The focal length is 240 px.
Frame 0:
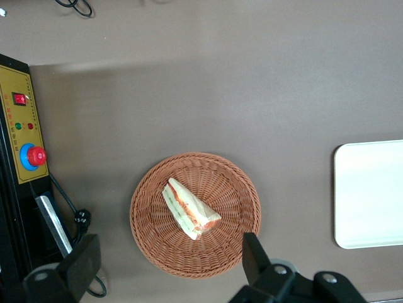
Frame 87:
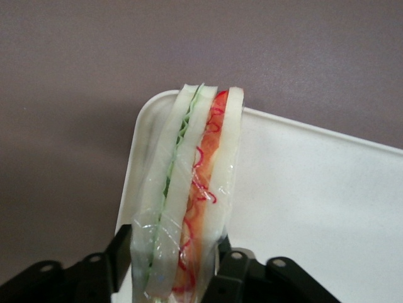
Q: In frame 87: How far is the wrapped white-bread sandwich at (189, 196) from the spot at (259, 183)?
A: about 9.9 centimetres
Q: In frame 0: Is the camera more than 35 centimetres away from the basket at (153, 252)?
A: yes
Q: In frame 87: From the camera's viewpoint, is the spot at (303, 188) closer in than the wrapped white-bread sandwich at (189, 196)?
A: no
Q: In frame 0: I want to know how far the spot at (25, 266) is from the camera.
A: about 48.0 centimetres
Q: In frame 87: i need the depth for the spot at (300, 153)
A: about 20.9 centimetres
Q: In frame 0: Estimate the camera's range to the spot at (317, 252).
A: about 61.7 centimetres
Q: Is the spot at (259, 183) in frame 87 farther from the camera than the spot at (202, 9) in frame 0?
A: no
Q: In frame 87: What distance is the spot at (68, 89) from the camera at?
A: about 21.3 centimetres
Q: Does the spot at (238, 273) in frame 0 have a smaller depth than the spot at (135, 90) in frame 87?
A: no
